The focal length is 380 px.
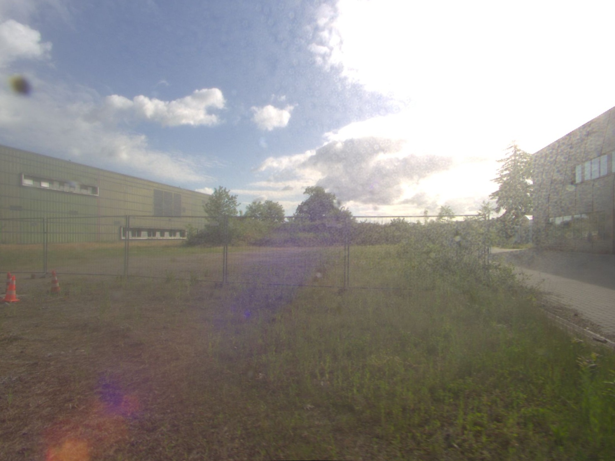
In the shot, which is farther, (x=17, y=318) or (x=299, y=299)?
(x=299, y=299)

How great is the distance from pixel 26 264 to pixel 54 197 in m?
33.1

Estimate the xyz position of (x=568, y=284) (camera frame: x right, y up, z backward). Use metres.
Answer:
(8.05, -1.61, -11.64)

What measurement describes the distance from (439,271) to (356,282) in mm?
3074

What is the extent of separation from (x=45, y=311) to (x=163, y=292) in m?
2.52

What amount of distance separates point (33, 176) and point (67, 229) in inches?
282

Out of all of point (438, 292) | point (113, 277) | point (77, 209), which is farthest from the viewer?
point (77, 209)

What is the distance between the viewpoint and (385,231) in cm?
6822

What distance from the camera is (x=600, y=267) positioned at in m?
16.6

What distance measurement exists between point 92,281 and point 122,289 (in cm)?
201

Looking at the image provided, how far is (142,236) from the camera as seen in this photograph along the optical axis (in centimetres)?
5970

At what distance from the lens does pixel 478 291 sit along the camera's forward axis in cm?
752

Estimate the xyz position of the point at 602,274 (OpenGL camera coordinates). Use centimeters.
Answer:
(1099, -159, -1403)

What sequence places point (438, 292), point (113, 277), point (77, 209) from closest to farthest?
1. point (438, 292)
2. point (113, 277)
3. point (77, 209)

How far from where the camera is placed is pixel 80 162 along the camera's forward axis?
158 ft

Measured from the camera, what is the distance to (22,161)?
40506 millimetres

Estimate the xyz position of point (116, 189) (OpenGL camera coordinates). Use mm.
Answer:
(-27409, 5606, -54299)

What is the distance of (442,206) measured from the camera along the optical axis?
511 inches

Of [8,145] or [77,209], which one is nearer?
[8,145]

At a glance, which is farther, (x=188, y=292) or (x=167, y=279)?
(x=167, y=279)

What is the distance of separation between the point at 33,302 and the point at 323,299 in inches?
239

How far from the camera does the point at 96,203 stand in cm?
5058

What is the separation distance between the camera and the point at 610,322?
6538mm
